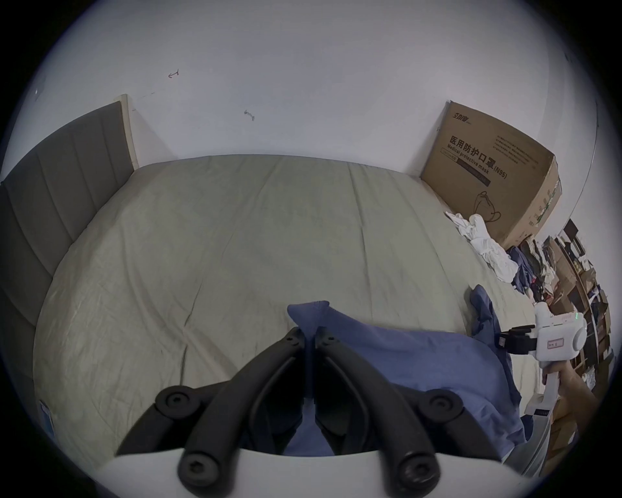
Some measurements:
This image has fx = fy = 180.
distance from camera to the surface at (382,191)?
Estimated at 607 mm.

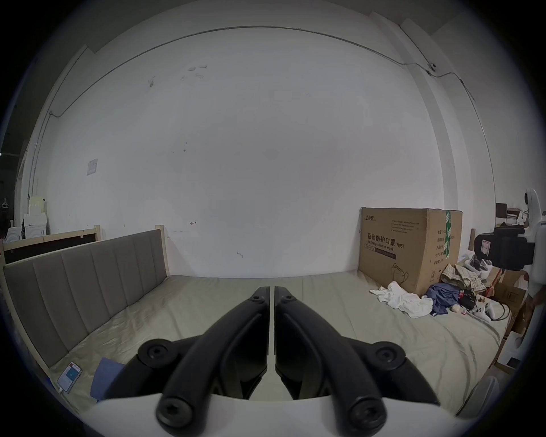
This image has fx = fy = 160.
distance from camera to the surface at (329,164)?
Estimated at 1116 mm.

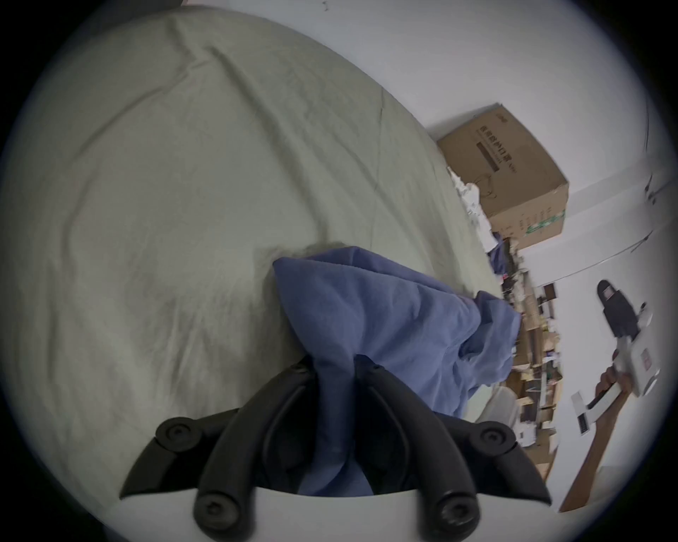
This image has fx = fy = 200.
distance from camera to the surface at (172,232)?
Estimated at 79 mm.

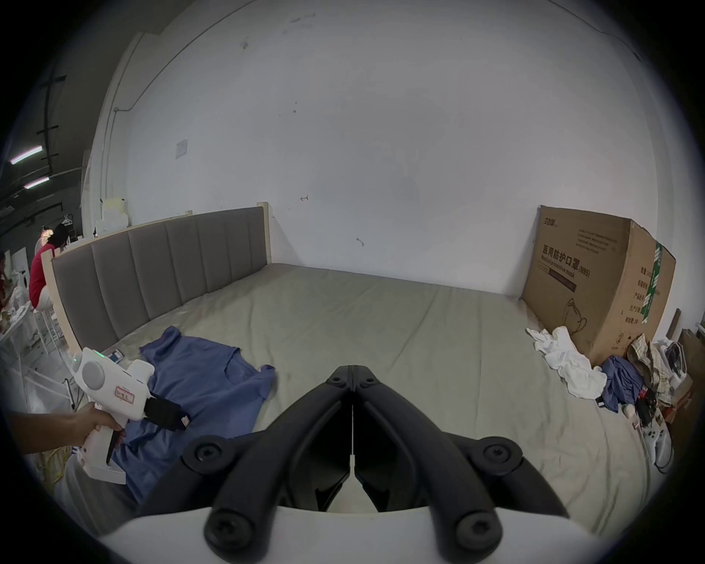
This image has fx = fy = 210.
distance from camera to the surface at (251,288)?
Estimated at 886 mm.

